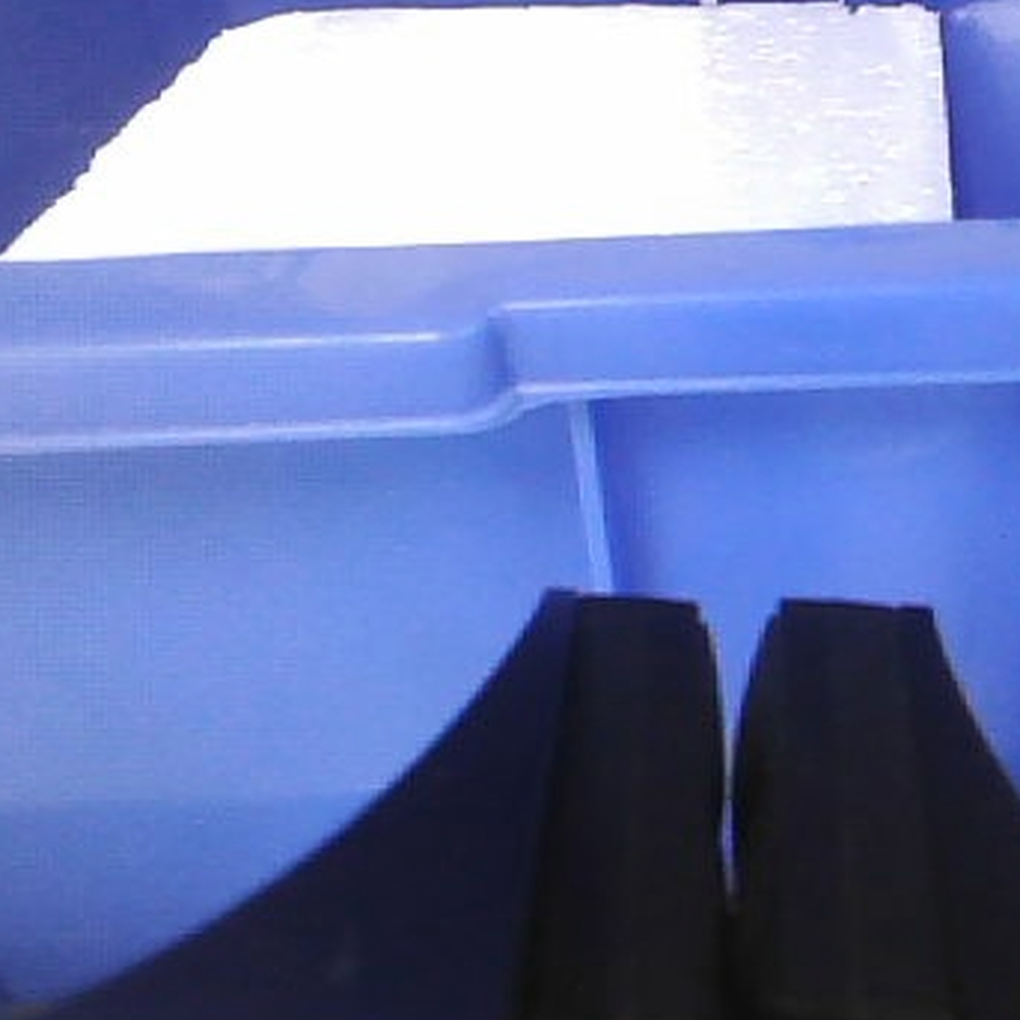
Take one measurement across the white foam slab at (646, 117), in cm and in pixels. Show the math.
Physical size: about 25.3 cm
Endpoints: (112, 138), (944, 106)
Size in pixels = sqrt((944 - 112)^2 + (138 - 106)^2) = 833 px
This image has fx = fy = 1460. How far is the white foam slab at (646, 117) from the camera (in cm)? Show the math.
Depth = focal length * physical size / size in pixels = 1460 * 25.3 / 833 = 44.3 cm
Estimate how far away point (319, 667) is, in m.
0.229
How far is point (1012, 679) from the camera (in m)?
0.236
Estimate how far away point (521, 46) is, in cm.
48.6
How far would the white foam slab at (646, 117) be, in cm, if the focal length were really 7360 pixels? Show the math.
Depth = focal length * physical size / size in pixels = 7360 * 25.3 / 833 = 223.5 cm
